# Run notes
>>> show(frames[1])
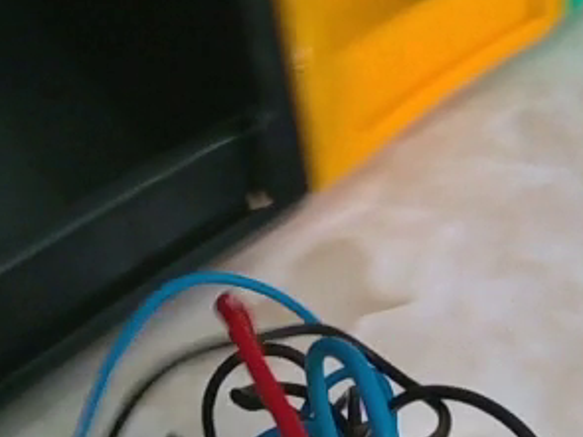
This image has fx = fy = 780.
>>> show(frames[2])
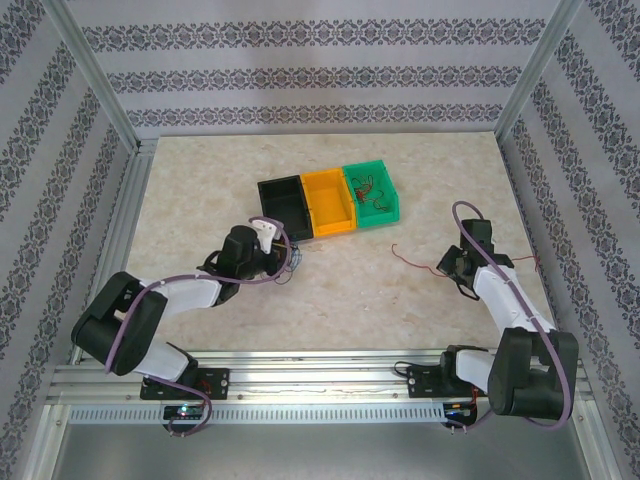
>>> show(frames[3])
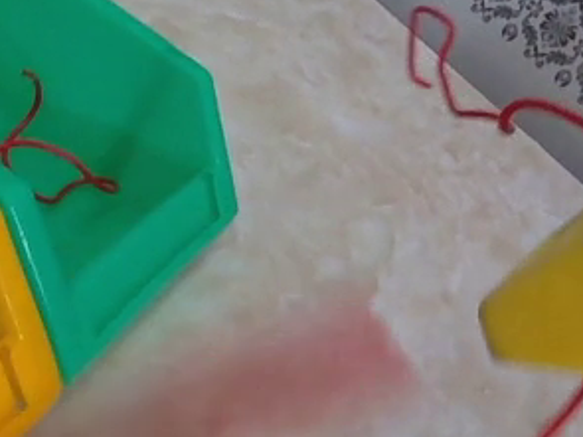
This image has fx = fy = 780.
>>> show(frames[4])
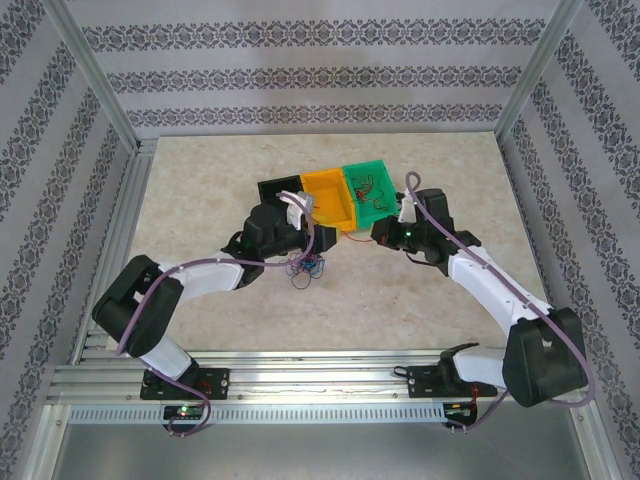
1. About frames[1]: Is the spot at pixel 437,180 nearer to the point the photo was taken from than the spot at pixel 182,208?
No
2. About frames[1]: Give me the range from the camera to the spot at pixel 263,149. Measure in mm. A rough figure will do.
160
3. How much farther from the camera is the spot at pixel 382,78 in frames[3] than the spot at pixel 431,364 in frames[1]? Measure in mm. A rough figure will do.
366
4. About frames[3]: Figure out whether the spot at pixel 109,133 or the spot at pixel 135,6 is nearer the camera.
spot at pixel 109,133
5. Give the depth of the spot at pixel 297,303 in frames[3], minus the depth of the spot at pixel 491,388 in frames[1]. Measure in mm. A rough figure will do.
163
